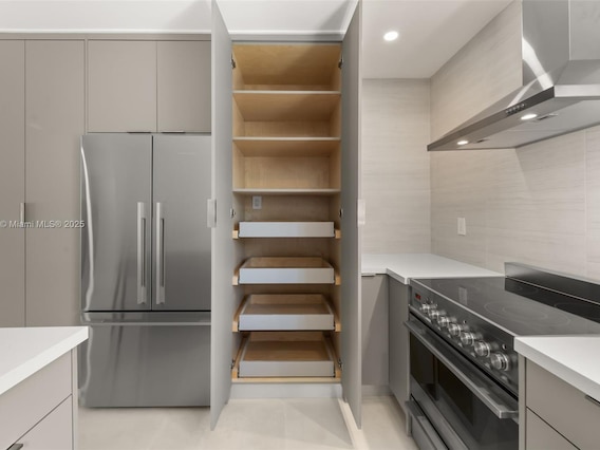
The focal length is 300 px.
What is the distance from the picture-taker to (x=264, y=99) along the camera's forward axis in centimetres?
200

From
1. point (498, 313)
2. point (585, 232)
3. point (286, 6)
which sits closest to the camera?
point (498, 313)

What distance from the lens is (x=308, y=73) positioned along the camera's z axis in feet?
7.37

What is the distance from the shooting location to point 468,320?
1.15 m

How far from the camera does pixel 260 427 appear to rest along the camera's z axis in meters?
1.73

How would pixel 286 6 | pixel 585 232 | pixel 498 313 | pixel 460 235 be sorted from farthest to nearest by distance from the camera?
pixel 460 235, pixel 286 6, pixel 585 232, pixel 498 313

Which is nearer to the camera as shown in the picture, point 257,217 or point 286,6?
point 286,6

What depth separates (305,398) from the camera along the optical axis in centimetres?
201

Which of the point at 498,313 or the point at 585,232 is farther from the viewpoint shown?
the point at 585,232

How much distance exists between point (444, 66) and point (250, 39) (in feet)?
4.84

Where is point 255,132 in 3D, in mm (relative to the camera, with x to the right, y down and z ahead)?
(-360, -735, 2409)

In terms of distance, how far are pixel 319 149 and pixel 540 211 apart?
1.31 m

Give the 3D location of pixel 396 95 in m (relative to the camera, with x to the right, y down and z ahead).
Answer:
(0.79, -1.07, 2.55)

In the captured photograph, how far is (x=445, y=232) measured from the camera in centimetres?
237

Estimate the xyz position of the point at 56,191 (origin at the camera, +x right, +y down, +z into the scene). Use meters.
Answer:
(-1.56, -0.21, 1.89)

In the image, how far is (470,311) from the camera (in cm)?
113

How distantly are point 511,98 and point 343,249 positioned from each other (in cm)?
106

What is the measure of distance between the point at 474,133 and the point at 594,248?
2.18 ft

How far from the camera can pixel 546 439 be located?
30.6 inches

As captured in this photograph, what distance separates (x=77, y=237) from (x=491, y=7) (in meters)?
2.81

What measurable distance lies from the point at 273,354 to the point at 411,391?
0.93 metres

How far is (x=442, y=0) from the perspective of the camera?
1690 millimetres

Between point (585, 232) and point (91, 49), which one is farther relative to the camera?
point (91, 49)
